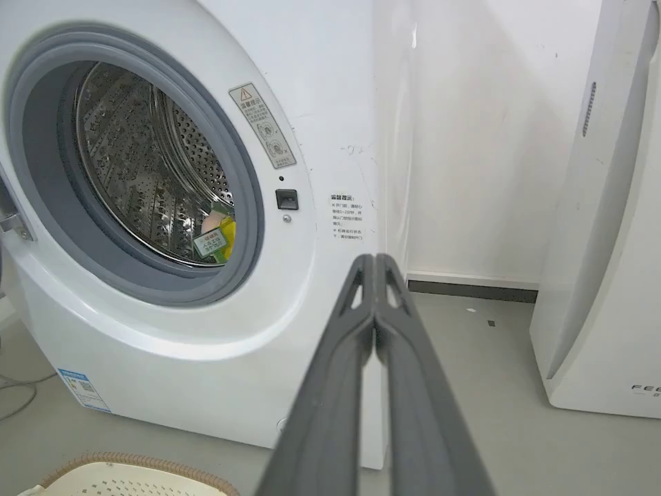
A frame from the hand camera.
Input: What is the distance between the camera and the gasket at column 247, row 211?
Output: About 0.386 m.
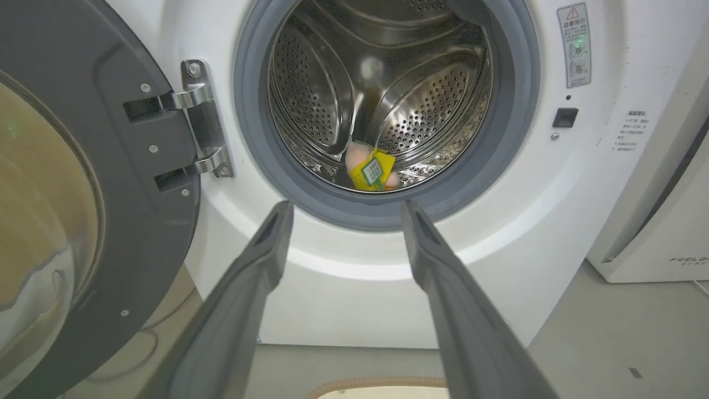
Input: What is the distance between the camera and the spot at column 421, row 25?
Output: About 0.592 m.
